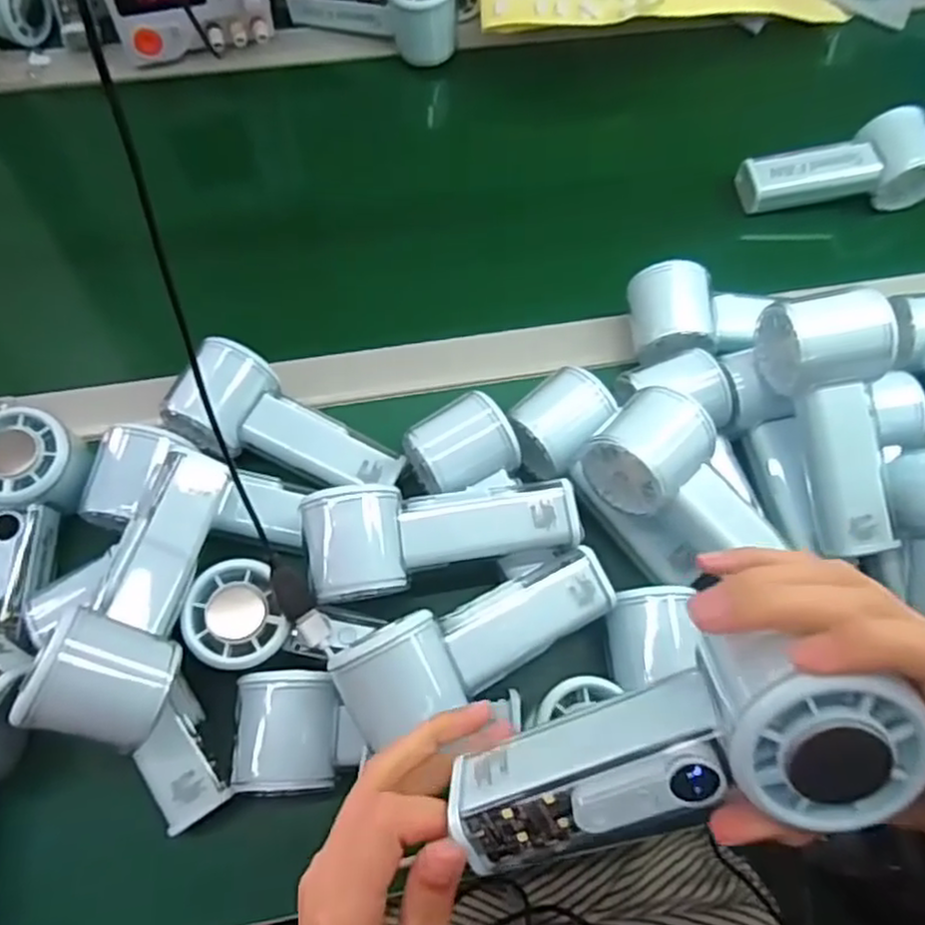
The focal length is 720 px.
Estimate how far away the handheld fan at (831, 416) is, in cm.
41.8
